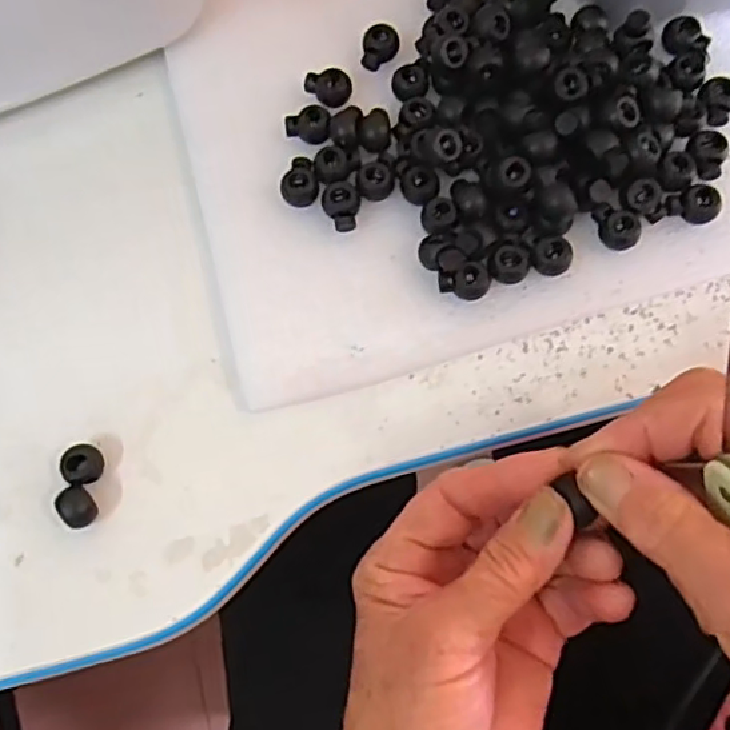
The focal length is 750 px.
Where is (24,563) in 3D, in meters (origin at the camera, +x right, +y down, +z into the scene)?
(-0.145, 0.085, 0.318)

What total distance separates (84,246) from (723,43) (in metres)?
0.331

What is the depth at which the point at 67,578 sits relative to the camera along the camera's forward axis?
0.313 meters

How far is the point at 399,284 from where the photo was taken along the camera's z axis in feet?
1.105

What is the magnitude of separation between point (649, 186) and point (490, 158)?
7.0cm

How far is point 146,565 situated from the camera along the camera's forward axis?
31.4 cm

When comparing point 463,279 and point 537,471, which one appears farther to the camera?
point 463,279

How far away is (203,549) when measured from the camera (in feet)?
1.030

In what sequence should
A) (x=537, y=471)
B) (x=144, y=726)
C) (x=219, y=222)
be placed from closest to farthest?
(x=537, y=471)
(x=219, y=222)
(x=144, y=726)

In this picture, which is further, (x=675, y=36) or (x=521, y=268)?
(x=675, y=36)

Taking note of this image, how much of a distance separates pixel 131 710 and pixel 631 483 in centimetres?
83.4

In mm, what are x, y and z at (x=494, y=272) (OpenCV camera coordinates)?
(56, -40, 327)

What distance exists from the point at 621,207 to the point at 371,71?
136 mm

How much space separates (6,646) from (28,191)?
0.721ft

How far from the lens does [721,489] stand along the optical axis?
0.226m

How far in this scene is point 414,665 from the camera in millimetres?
238

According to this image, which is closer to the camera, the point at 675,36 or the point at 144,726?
the point at 675,36

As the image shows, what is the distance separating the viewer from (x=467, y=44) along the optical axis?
1.130 feet

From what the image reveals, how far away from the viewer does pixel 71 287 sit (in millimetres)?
363

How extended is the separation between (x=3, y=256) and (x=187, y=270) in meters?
0.099

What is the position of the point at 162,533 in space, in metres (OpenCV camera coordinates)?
(-0.086, 0.071, 0.316)

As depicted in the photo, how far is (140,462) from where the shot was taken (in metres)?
0.328

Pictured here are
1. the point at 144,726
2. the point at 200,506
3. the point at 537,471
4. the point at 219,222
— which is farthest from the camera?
the point at 144,726
